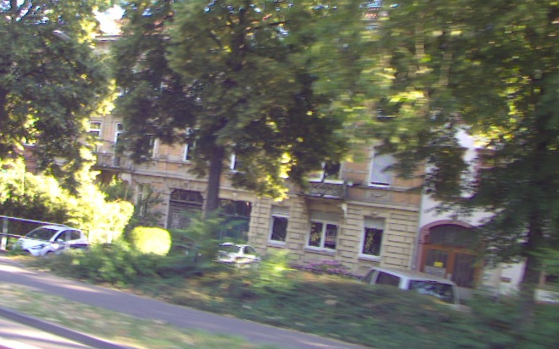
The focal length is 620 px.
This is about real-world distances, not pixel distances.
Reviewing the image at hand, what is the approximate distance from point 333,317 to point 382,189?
24.4 m

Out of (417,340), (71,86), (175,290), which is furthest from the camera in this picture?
(71,86)

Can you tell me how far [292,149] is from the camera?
82.2 ft

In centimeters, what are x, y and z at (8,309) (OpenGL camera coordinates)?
(-359, -173, -770)

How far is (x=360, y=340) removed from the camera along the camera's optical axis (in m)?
8.92

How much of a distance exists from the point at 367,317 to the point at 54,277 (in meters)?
5.98

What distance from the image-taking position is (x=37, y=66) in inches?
995

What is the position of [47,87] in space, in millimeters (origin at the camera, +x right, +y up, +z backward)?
(-9146, 3363, -23586)

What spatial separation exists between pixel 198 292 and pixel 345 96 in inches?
164

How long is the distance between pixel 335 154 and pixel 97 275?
13.0 metres

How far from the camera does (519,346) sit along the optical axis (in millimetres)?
8756

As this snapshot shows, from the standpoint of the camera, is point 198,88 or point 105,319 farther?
point 198,88

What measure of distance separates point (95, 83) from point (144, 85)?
9.37 m

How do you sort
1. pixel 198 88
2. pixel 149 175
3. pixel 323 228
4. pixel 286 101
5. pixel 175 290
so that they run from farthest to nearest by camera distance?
1. pixel 149 175
2. pixel 323 228
3. pixel 198 88
4. pixel 286 101
5. pixel 175 290

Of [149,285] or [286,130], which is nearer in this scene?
[149,285]

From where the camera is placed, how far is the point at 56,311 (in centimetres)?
813

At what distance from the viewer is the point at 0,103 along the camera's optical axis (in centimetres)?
2644

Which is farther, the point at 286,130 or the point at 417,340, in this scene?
the point at 286,130

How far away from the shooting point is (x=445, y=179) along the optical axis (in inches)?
807

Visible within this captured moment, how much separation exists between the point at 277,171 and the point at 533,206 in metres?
10.5

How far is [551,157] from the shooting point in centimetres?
1838

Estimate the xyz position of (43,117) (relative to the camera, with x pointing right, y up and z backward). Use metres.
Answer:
(-9.41, 2.25, -23.78)

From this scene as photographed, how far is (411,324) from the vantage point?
9.16 meters
